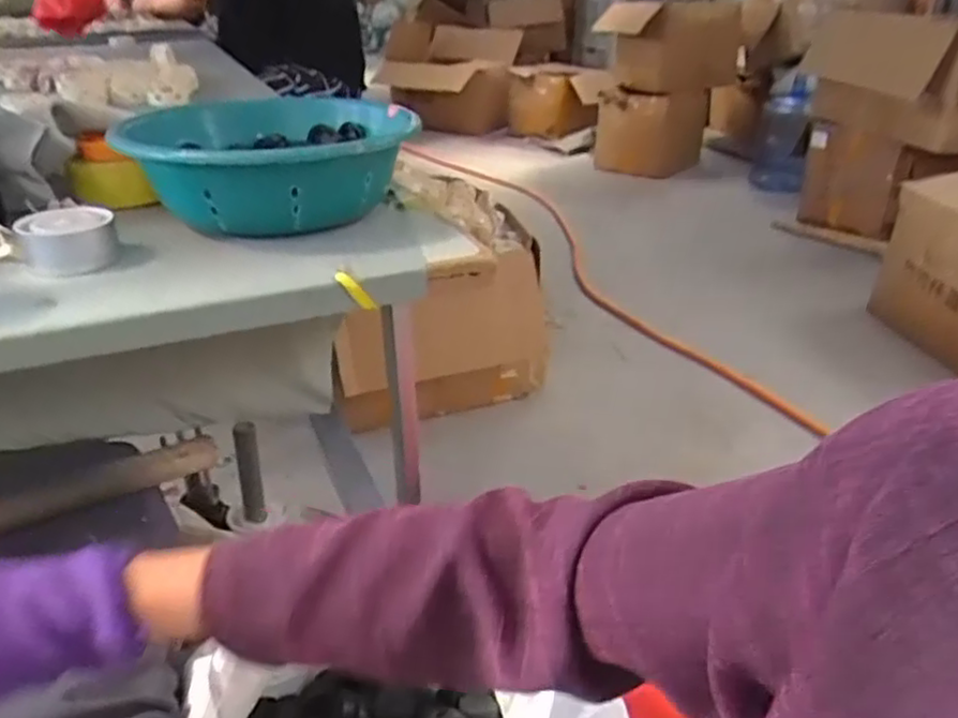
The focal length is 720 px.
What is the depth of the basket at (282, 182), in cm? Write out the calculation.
Edges: (107, 131), (419, 131)
Physical span: about 29.2 cm
Span in the image = 419 - 107 = 312 px
Distance from the camera = focal length * physical span / span in the image = 720 * 29.2 / 312 = 67.4 cm
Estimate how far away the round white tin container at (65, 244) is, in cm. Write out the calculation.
Edges: (13, 242), (119, 242)
Physical span: about 8.2 cm
Span in the image = 119 - 13 = 106 px
Distance from the camera = focal length * physical span / span in the image = 720 * 8.2 / 106 = 55.7 cm
